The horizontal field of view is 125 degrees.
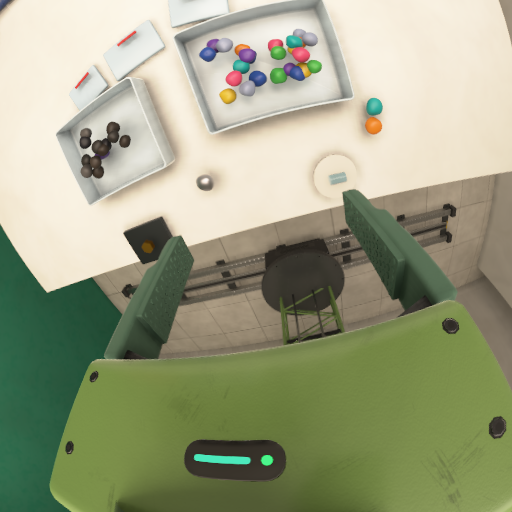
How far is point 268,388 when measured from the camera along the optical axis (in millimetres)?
41

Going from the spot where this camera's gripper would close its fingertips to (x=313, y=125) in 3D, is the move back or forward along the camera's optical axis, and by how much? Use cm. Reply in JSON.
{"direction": "forward", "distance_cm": 27.5}

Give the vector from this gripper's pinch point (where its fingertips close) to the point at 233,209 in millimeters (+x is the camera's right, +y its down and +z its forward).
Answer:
(-56, -90, 390)

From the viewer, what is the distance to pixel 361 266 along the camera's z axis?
5.117ft

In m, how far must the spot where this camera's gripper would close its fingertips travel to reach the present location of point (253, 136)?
0.371

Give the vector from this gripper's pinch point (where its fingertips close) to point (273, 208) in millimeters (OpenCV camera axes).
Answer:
(36, -92, 388)

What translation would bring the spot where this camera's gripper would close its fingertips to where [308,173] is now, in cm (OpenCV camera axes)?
(11.0, -16.2, 33.7)

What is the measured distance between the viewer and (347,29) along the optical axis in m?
0.287

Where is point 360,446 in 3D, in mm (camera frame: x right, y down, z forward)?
(17, 31, 26)

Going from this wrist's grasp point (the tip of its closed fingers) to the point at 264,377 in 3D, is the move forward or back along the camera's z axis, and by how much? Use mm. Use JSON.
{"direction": "back", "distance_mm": 102}

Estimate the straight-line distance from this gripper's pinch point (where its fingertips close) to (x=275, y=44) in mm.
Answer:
363

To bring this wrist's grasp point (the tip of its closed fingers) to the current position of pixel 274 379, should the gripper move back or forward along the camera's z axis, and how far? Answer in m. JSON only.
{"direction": "back", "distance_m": 0.103}

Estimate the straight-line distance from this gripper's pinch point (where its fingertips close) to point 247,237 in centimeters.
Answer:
129.6

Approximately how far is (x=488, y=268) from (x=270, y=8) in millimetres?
2416

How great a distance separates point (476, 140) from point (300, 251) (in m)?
0.949

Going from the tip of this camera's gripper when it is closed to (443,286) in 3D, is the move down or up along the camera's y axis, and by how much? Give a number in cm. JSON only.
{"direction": "down", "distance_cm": 2.7}

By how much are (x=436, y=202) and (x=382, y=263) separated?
169.3 cm

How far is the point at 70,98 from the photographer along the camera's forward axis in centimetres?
34.7

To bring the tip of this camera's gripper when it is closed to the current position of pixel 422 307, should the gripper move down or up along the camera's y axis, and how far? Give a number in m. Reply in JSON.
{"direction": "down", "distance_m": 0.033}

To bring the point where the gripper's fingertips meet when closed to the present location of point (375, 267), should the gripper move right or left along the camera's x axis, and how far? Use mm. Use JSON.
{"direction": "right", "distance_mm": 51}
